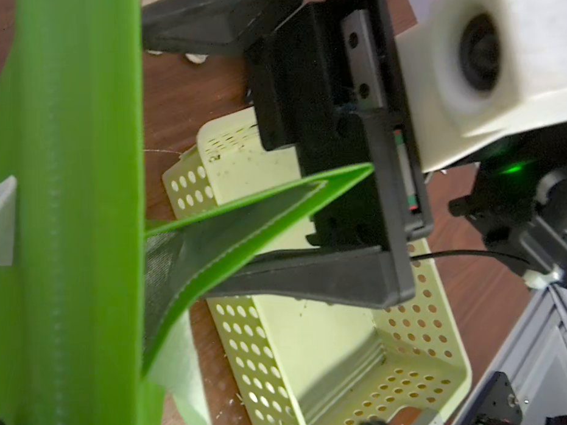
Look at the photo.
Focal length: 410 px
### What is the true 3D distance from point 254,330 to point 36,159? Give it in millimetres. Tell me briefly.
Approximately 251mm.

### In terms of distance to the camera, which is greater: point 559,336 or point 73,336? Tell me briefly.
Point 559,336, I'd say.

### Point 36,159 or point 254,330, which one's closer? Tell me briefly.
Should be point 36,159.

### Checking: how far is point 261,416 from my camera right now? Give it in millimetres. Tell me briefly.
353mm from the camera.

